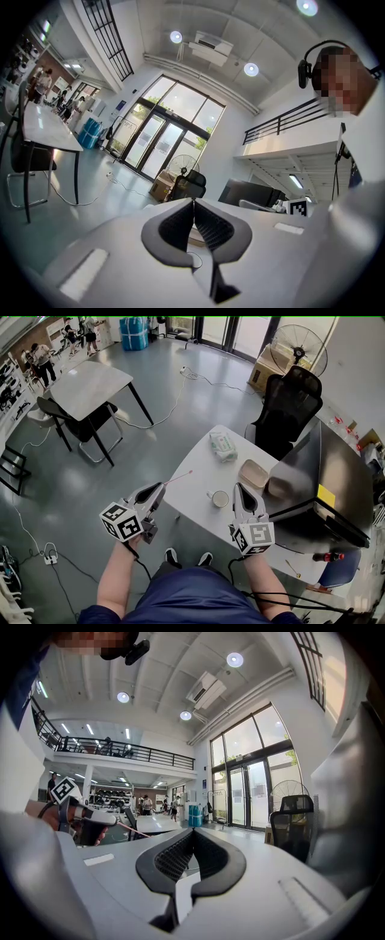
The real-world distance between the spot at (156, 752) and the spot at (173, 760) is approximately 102 centimeters.
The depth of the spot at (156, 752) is 443 centimeters.
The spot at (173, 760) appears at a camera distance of 483 centimeters.
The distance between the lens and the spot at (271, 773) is 227 centimeters.
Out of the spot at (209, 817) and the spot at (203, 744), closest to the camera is the spot at (209, 817).
